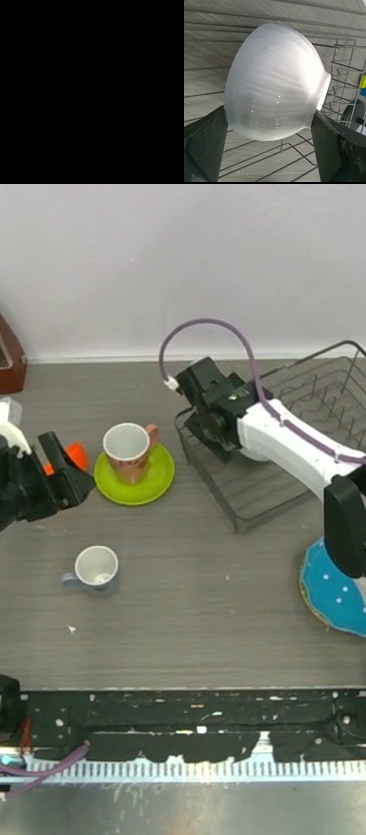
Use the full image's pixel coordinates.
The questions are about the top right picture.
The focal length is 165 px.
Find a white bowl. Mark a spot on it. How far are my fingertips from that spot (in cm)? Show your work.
Where the fingertips would meet: pixel (269, 110), depth ≈ 14.9 cm
White bowl: pixel (274, 79), depth ≈ 11.7 cm
Ahead = object depth − fingertip depth = 11.7 − 14.9 = -3.2 cm
Right of the fingertips ≈ 0.4 cm
Down from the fingertips ≈ -2.5 cm
Total distance = √(ahead² + right² + down²) = √((-3.2)² + 0.4² + (-2.5)²) = 4.1 cm
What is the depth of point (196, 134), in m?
0.083
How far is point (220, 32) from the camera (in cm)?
20.0
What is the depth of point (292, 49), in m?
0.122
